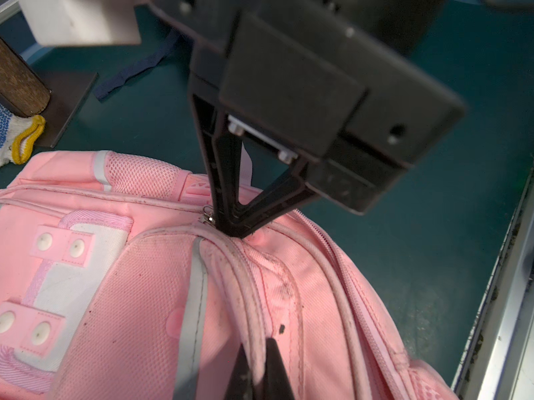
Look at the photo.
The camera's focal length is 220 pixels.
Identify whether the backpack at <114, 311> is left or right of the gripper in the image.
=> left
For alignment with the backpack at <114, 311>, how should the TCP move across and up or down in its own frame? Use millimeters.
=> left 90 mm / down 31 mm
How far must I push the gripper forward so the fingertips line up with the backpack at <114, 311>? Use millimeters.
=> roughly 35 mm
